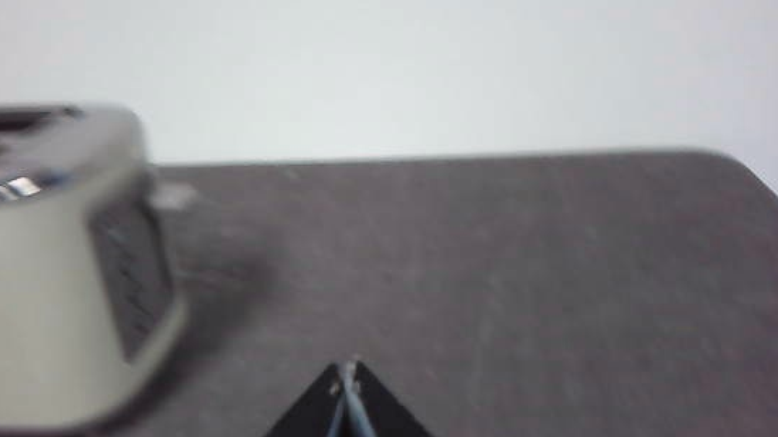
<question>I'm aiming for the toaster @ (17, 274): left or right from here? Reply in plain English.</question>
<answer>Compared with the jaws, the toaster @ (17, 274) is off to the left.</answer>
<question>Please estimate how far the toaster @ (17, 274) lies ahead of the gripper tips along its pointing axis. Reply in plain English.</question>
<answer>Ignoring sideways offset, the toaster @ (17, 274) is ahead of the fingertips along the gripper's axis by 206 mm.</answer>
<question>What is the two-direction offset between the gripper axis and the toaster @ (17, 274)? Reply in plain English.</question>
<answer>To line the gripper up with the toaster @ (17, 274) in its own frame, it should move 172 mm left and 59 mm down.</answer>
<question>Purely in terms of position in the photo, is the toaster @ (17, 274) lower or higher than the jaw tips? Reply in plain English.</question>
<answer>The toaster @ (17, 274) is higher in the photo.</answer>
